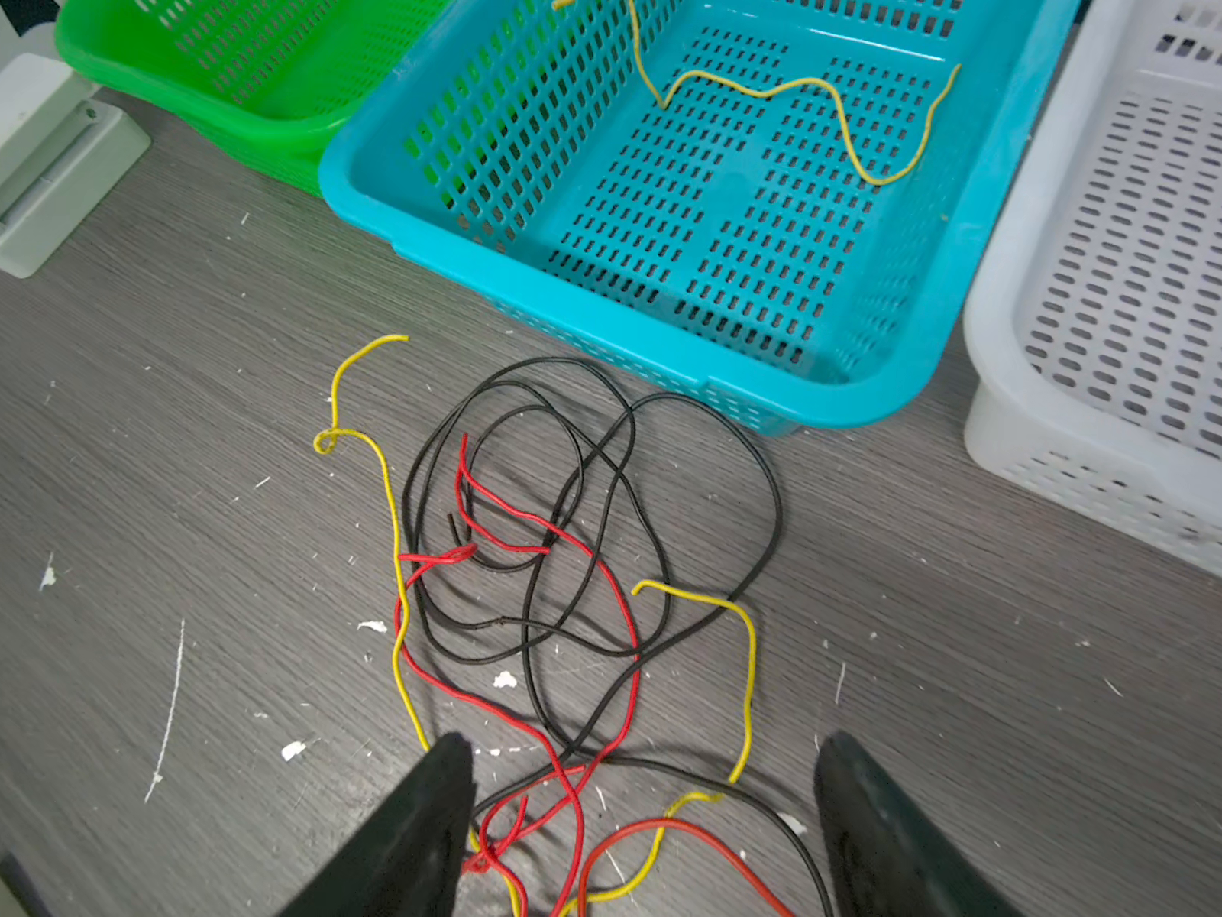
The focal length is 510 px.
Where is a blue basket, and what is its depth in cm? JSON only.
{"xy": [688, 237], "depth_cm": 31.0}
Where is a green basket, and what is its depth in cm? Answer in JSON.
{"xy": [265, 71], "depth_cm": 38.9}
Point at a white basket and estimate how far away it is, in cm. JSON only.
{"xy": [1192, 303], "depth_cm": 25.6}
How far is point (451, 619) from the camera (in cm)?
23.7
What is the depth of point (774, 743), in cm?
21.9
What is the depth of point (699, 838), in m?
0.210
